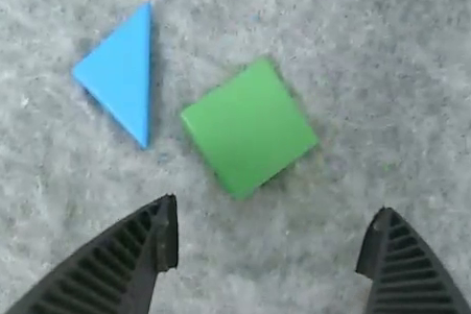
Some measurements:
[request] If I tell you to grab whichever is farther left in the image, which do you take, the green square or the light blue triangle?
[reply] The light blue triangle.
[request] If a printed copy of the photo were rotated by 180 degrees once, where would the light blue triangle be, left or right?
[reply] Right.
